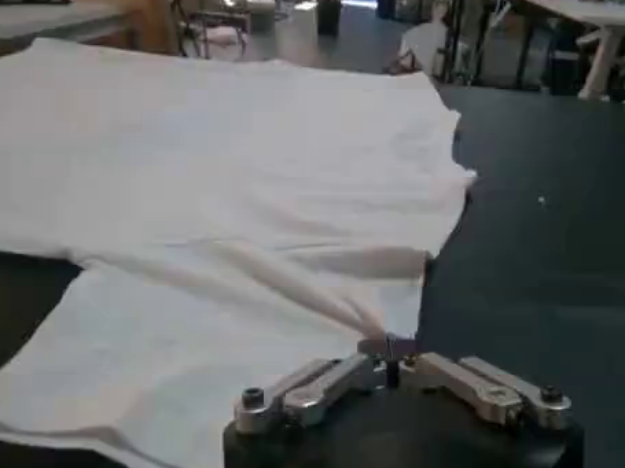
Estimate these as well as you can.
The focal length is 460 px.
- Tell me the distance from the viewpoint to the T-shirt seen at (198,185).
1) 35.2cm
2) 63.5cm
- 1) 35.2cm
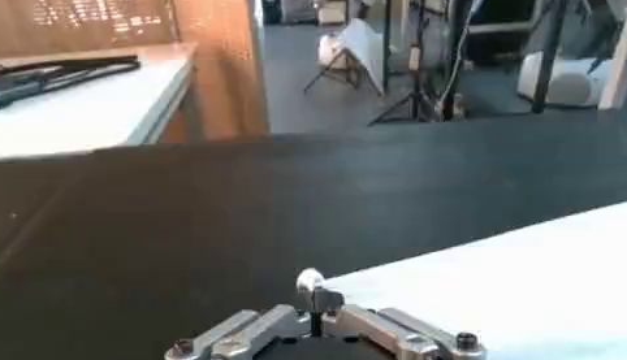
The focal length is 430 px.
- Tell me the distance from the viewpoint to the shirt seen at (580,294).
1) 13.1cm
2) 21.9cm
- 2) 21.9cm
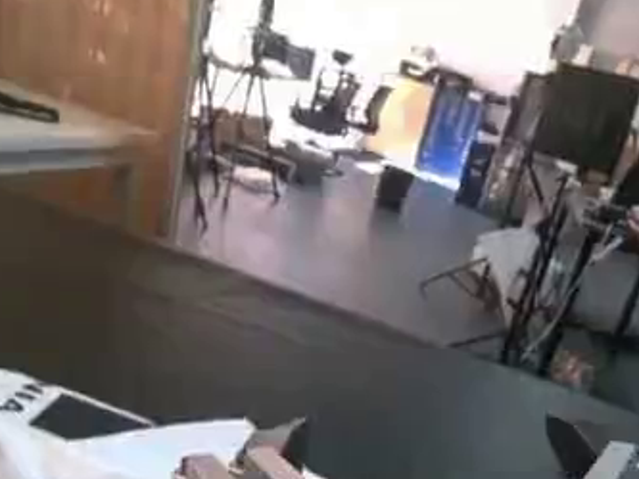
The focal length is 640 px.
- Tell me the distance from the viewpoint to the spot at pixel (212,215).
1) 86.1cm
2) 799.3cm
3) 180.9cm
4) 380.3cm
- 4) 380.3cm
